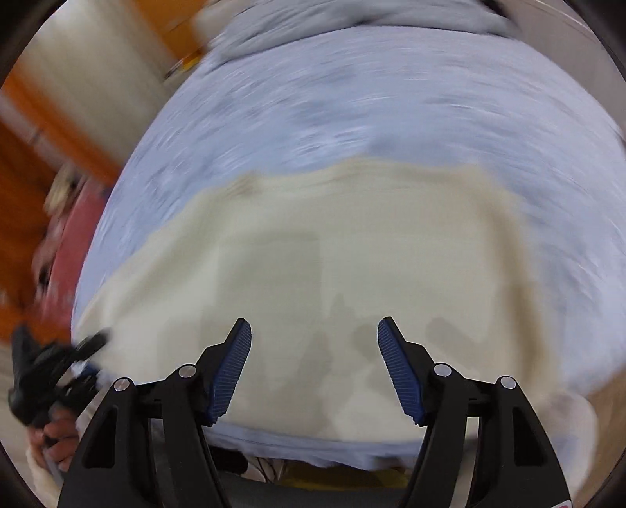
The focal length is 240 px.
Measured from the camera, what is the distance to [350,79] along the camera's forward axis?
1.269ft

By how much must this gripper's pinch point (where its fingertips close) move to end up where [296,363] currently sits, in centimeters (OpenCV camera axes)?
(-1.6, 5.3, 7.3)

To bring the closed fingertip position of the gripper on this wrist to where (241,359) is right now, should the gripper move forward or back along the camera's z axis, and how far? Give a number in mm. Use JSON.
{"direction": "back", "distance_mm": 31}

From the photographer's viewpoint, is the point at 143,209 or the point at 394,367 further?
the point at 143,209

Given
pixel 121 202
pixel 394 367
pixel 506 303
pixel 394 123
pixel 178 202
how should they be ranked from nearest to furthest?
pixel 394 367 → pixel 506 303 → pixel 394 123 → pixel 178 202 → pixel 121 202

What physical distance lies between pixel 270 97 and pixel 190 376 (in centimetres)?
53.9

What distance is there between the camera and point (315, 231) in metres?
0.244

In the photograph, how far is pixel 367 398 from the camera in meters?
0.174

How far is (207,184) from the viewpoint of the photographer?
35.2 cm

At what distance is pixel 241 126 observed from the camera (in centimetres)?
40.3

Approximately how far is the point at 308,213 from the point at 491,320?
211mm

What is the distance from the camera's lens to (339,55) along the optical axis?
18.44 inches

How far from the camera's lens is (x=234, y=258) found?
0.258 metres

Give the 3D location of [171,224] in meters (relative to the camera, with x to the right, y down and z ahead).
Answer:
(-0.216, -0.059, 0.320)

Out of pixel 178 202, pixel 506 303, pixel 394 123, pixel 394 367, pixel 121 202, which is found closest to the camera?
pixel 394 367

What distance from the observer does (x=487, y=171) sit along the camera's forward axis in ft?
0.739

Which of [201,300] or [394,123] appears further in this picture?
[394,123]

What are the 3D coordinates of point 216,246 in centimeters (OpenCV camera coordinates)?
(-11.6, -2.0, 27.4)

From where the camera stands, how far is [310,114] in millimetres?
357

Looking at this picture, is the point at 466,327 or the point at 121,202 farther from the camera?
the point at 121,202

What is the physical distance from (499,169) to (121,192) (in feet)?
2.632

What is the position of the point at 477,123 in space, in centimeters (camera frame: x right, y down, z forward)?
(24.7, -21.1, 25.9)

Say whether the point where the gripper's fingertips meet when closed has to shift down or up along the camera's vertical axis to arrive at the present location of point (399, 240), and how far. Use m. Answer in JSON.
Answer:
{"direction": "up", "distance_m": 0.058}

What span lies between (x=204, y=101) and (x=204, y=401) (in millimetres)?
781

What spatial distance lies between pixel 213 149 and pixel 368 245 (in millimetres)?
357

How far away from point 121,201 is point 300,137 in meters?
0.486

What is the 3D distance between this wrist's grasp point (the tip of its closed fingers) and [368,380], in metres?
0.091
